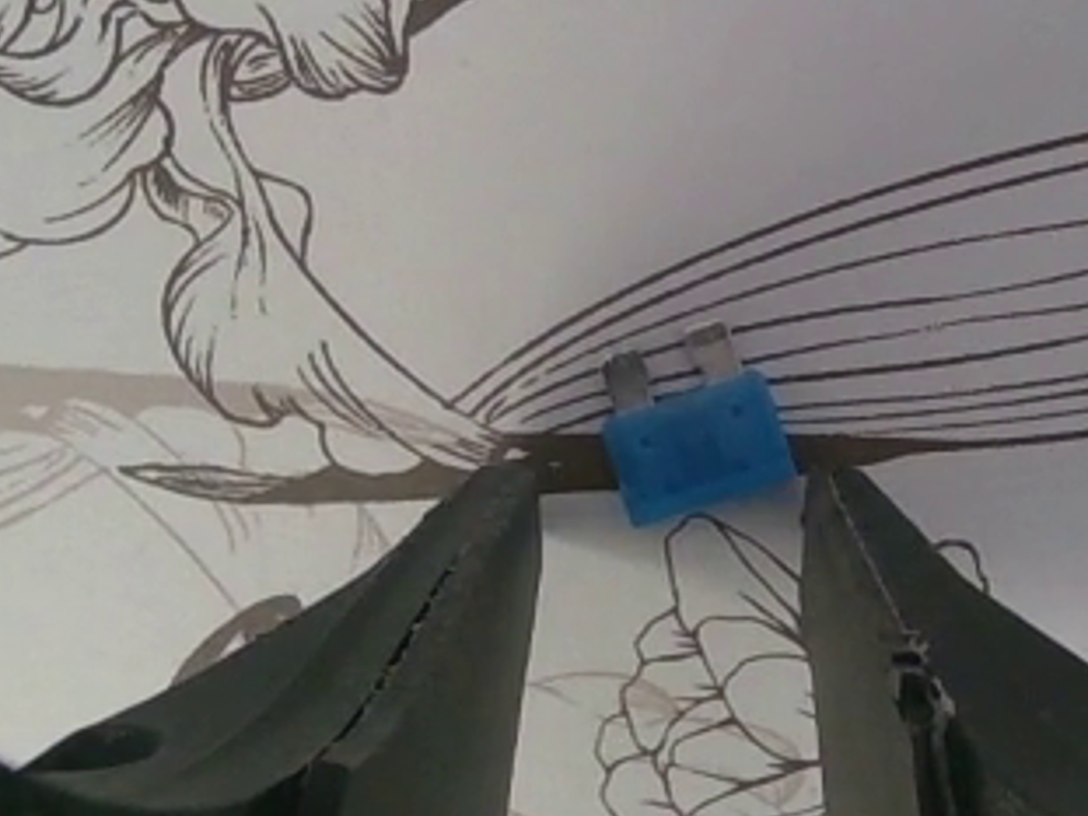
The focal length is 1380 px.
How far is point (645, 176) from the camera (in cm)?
14.8
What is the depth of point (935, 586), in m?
0.107
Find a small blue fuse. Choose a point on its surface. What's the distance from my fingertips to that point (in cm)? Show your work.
Where the fingertips would meet: at (633, 500), depth ≈ 14.9 cm
Small blue fuse: at (694, 450), depth ≈ 14.8 cm
Ahead = object depth - fingertip depth = 14.8 - 14.9 = -0.1 cm
Right of the fingertips ≈ 0.7 cm
Down from the fingertips ≈ -0.5 cm
Straight-line distance = √(ahead² + right² + down²) = √((-0.1)² + 0.7² + (-0.5)²) = 0.9 cm
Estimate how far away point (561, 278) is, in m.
0.150
